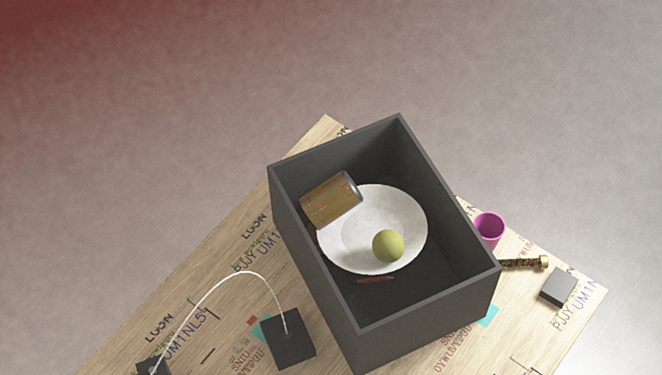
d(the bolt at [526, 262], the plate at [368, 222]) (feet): 1
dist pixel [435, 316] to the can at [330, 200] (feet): 1
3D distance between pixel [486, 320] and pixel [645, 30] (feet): 5
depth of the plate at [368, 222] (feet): 6
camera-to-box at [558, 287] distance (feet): 6
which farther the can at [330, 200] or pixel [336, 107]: pixel [336, 107]
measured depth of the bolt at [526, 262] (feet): 6
